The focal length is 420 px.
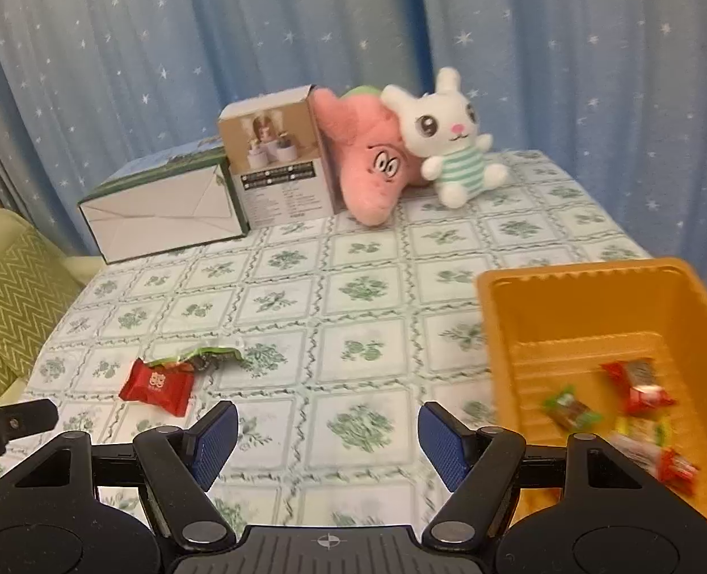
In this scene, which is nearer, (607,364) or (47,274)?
(607,364)

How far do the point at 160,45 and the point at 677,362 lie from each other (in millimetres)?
1034

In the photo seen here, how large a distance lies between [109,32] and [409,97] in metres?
0.776

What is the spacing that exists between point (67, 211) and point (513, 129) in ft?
4.344

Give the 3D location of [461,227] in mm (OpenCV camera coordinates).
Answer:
(138, -77, 529)

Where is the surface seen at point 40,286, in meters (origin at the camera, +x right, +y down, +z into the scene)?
(-0.926, -0.015, 1.017)

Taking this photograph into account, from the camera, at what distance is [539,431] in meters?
0.283

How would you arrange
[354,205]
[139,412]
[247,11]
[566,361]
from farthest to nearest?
[247,11]
[354,205]
[139,412]
[566,361]

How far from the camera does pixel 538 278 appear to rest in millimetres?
331

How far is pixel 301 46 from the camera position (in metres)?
0.743

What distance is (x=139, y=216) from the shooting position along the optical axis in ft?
1.955

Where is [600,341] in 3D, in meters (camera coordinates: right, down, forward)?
(0.224, 0.046, 0.336)

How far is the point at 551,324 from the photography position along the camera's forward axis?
34.4 cm

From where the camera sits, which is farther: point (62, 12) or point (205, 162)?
point (62, 12)

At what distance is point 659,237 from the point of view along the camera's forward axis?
745mm

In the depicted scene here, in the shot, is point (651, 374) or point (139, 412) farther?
point (139, 412)

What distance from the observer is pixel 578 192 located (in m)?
0.549

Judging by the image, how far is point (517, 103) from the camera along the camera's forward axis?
0.669m

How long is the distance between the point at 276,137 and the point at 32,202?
1.148m

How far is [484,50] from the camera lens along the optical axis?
61.8cm

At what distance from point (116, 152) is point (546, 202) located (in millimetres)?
1046

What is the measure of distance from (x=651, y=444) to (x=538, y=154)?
0.594 meters

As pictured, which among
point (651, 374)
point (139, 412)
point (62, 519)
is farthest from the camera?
point (139, 412)
